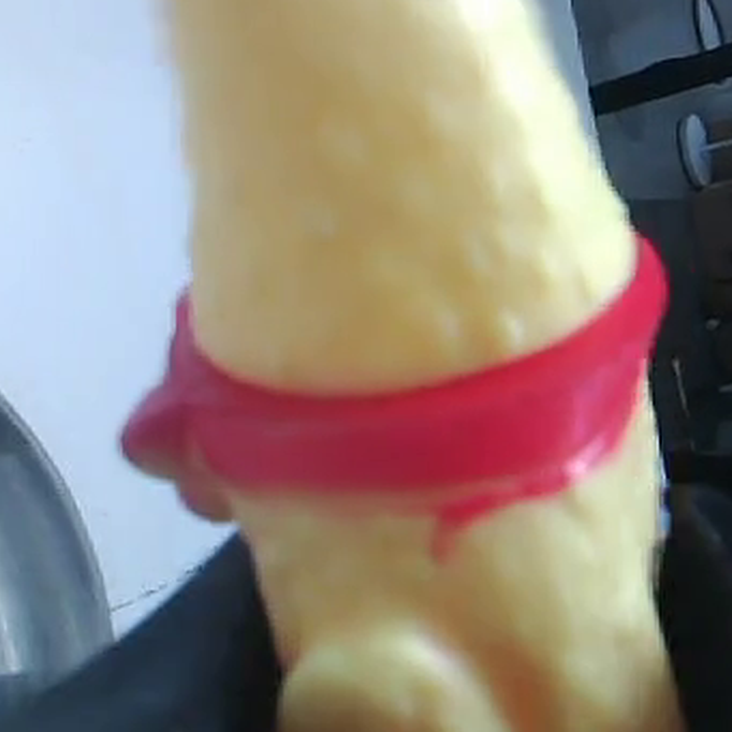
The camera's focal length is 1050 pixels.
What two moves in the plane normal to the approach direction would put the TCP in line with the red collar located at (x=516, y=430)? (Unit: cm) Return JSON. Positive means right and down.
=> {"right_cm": 0.1, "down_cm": -3.9}
